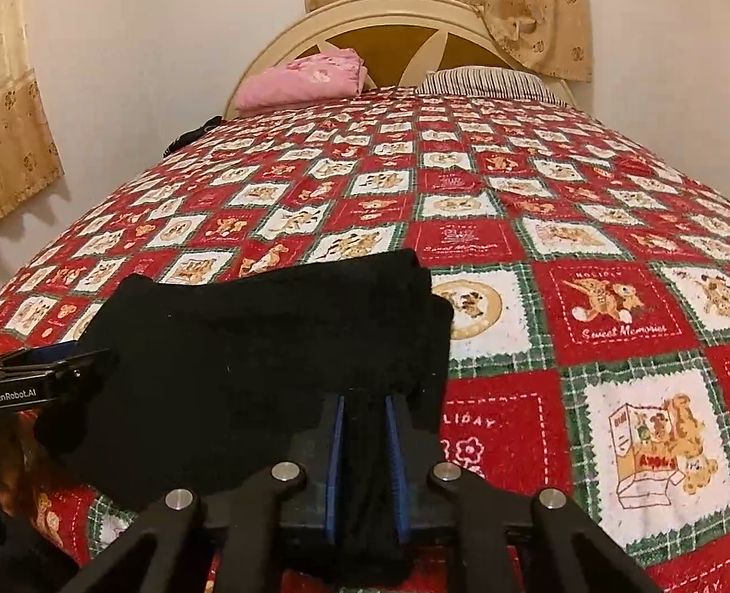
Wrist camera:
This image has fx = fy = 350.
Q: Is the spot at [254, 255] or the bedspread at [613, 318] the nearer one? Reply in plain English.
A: The bedspread at [613, 318] sits closer.
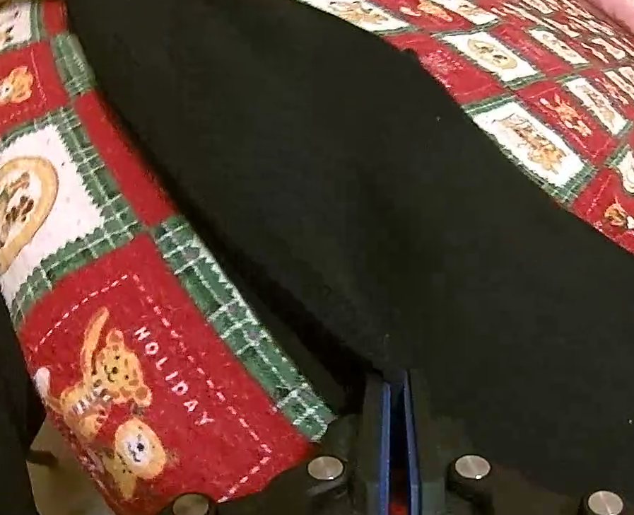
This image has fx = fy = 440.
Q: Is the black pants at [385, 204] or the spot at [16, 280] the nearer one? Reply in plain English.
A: The spot at [16, 280] sits closer.
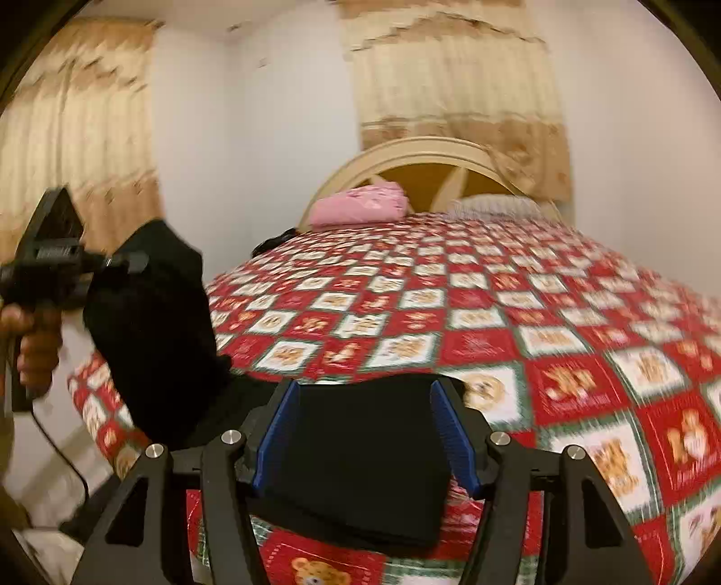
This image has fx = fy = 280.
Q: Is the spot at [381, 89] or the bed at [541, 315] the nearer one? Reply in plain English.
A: The bed at [541, 315] sits closer.
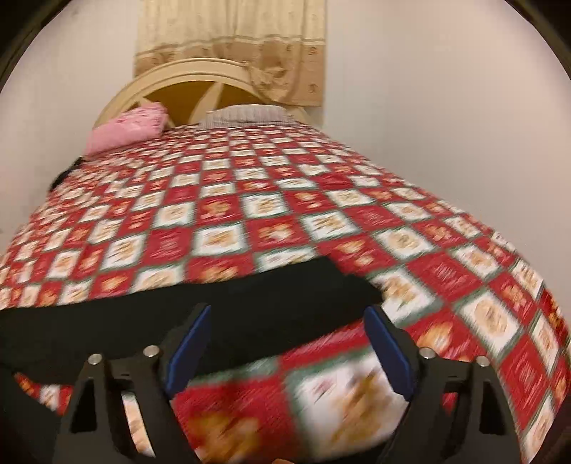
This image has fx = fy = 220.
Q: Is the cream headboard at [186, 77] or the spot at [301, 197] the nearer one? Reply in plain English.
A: The spot at [301, 197] sits closer.
